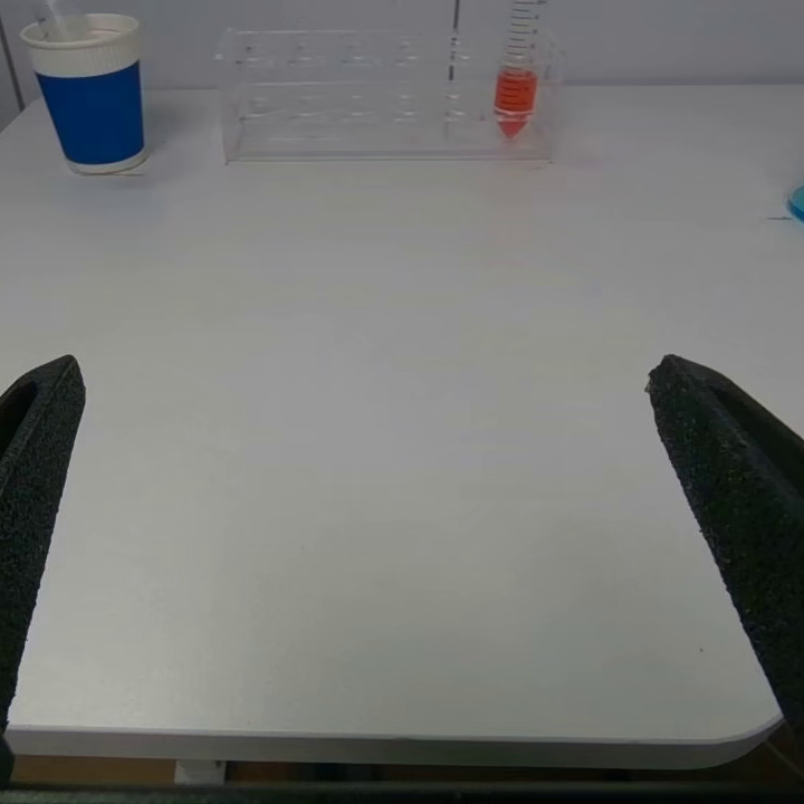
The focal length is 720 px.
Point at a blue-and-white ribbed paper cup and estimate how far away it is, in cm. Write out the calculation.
Pixel: (86, 68)
Opposite edges: (47, 103), (140, 86)
Apparent size = sqrt((140 - 47)^2 + (103 - 86)^2) = 95 px
Real size: about 6.4 cm
Depth = focal length * real size / apparent size = 720 * 6.4 / 95 = 48.5 cm
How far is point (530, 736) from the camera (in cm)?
20.7
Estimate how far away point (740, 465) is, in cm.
9.3
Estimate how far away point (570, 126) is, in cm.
55.9
